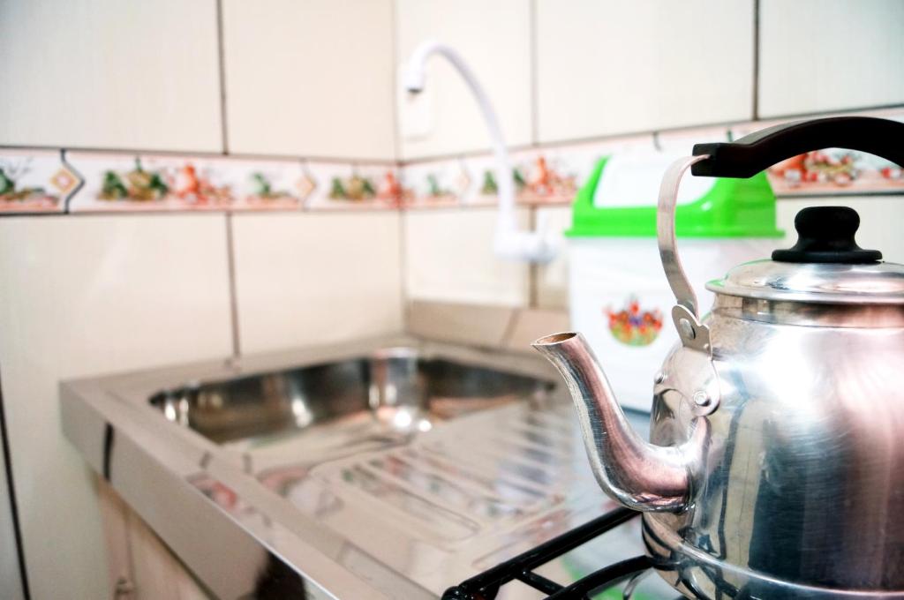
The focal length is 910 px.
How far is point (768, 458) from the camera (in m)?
0.495
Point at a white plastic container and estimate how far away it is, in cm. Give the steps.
Position in the image: (638, 276)
Edges: (588, 340), (761, 174)
Apparent size = sqrt((761 - 588)**2 + (340 - 174)**2) = 240 px
Real size ~ 21.0 cm
Distance from the camera = focal length * real size / apparent size = 910 * 21.0 / 240 = 79.6 cm
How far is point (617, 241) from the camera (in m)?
0.797
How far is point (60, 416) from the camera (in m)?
0.948
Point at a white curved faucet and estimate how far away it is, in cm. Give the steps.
Position in the image: (504, 179)
Edges: (430, 40), (538, 260)
Apparent size = sqrt((538 - 430)**2 + (260 - 40)**2) = 245 px
Real size ~ 26.9 cm
Distance from the camera = focal length * real size / apparent size = 910 * 26.9 / 245 = 99.9 cm
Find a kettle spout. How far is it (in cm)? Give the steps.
Position in the image: (620, 439)
Edges: (544, 338), (681, 508)
Apparent size = sqrt((681 - 544)**2 + (508 - 338)**2) = 218 px
Real size ~ 12.6 cm
Distance from the camera = focal length * real size / apparent size = 910 * 12.6 / 218 = 52.6 cm
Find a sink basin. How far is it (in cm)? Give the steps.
Position in the image: (345, 396)
Edges: (155, 407), (552, 382)
Apparent size = sqrt((552 - 155)**2 + (407 - 382)**2) = 398 px
Real size ~ 45.8 cm
Distance from the camera = focal length * real size / apparent size = 910 * 45.8 / 398 = 104.7 cm
